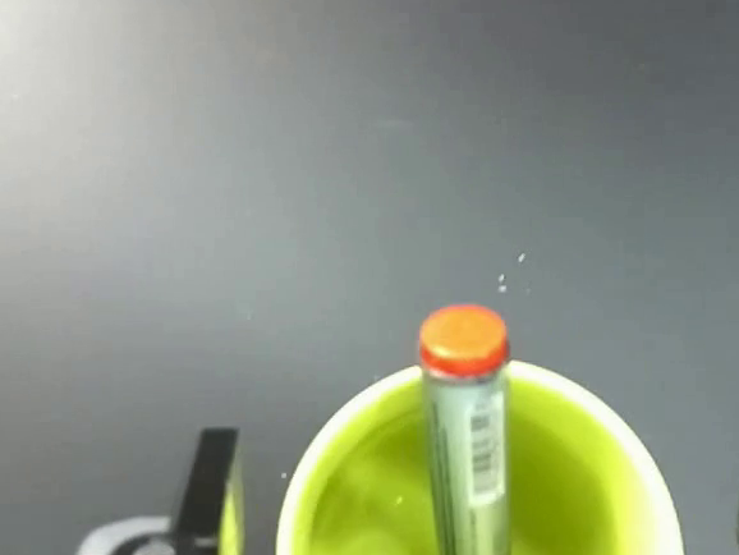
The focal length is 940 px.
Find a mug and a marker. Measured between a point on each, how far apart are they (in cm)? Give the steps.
Mug: at (623, 491), depth ≈ 21.0 cm
Marker: at (471, 491), depth ≈ 20.4 cm
Offset across the image ≈ 3.5 cm
Depth offset = 21.0 - 20.4 = 0.6 cm
Total distance = √(offset across the image² + depth offset²) = √(3.5² + 0.6²) = 3.6 cm
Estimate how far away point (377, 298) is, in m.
0.313
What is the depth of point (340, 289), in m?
0.314
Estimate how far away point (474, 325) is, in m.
0.186
